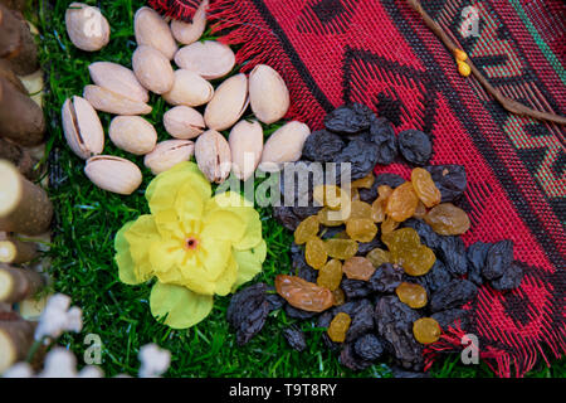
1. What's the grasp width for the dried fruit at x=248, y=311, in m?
0.012 m
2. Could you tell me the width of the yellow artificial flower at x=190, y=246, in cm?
4.6 cm
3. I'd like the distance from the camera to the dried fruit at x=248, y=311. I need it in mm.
264 mm
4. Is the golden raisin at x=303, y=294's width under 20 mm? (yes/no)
yes
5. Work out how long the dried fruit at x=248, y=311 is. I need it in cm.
2.0 cm
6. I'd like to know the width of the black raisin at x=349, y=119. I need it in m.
0.009 m
